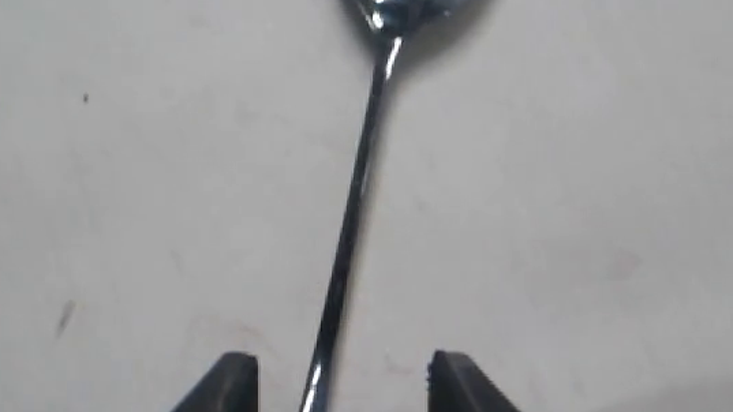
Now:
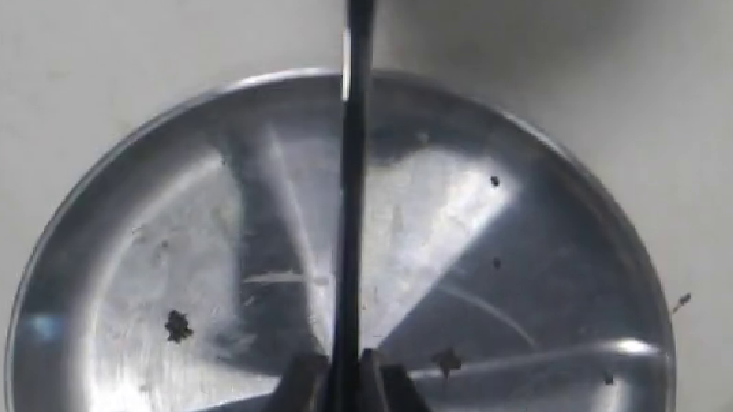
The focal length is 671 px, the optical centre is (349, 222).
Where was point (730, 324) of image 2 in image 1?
out of view
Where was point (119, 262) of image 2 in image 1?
out of view
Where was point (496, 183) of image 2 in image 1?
out of view
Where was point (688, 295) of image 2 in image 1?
out of view
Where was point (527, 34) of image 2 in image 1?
out of view
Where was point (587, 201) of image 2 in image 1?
out of view
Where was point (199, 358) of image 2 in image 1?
out of view
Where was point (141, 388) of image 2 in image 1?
out of view
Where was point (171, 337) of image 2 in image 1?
out of view
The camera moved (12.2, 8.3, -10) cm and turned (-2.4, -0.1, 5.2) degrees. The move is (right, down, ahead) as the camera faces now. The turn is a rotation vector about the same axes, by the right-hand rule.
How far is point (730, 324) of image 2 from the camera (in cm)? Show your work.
In image 1: out of view, so can't triangulate
Estimated depth ≈ 27.3 cm
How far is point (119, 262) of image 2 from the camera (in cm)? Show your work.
In image 1: out of view, so can't triangulate
Estimated depth ≈ 26.4 cm
